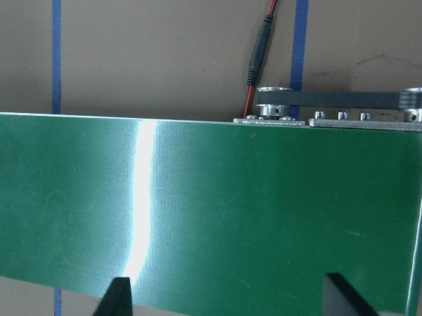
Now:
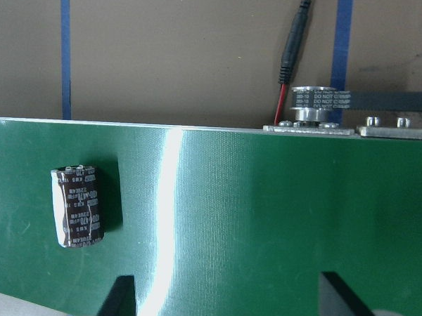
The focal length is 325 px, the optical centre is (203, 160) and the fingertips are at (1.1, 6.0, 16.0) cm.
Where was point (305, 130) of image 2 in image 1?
[267, 122]
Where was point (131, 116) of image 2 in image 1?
[115, 112]
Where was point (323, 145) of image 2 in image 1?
[279, 134]
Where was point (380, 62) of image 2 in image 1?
[329, 68]
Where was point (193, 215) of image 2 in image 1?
[166, 196]
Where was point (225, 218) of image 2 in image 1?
[196, 199]
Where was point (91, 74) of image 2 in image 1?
[80, 74]
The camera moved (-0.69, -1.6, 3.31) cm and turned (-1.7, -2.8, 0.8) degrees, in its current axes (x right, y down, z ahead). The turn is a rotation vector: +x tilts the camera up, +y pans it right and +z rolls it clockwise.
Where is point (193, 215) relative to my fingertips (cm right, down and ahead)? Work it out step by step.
Match in image 1: (166, 196)
Lens distortion: small
Corrected for the turn = (166, 196) rotated by (1.7, 2.8, -0.8) degrees = (183, 187)
Shift in y = 187 − 215 = -28 px
Pixels from centre = 187 − 160 = 27 px
Depth = (focal length × move down − pixels from centre × move ahead) / shift = (325 × (-1.6) − 27 × 3.31) / (-28) = (-520 − 89.37) / (-28) = -609.37 / (-28) = 21.8 cm
Right of the camera = (x − centre x) × depth / focal length = (193 − 203) × 21.8 / 325 = -0.7 cm
Down from the camera = (y − centre y) × depth / focal length = (215 − 160) × 21.8 / 325 = 3.7 cm
Offset = (right, down, depth) − fingertips = (-0.7, 3.7, 21.8) − (1.1, 6.0, 16.0) = (-1.8, -2.3, 5.8) cm
Would closing now pinch that exact spot? no
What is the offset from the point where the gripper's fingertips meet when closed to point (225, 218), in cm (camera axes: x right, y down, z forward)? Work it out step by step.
Match in image 1: (196, 199)
Lens distortion: small
Corrected for the turn = (196, 199) rotated by (1.7, 2.8, -0.8) degrees = (212, 189)
Shift in y = 189 − 218 = -29 px
Pixels from centre = 189 − 160 = 29 px
Depth = (focal length × move down − pixels from centre × move ahead) / shift = (325 × (-1.6) − 29 × 3.31) / (-29) = (-520 − 95.99) / (-29) = -615.99 / (-29) = 21.2 cm
Right of the camera = (x − centre x) × depth / focal length = (225 − 203) × 21.2 / 325 = 1.4 cm
Down from the camera = (y − centre y) × depth / focal length = (218 − 160) × 21.2 / 325 = 3.8 cm
Offset = (right, down, depth) − fingertips = (1.4, 3.8, 21.2) − (1.1, 6.0, 16.0) = (0.3, -2.2, 5.2) cm
Would closing now pinch that exact spot? no
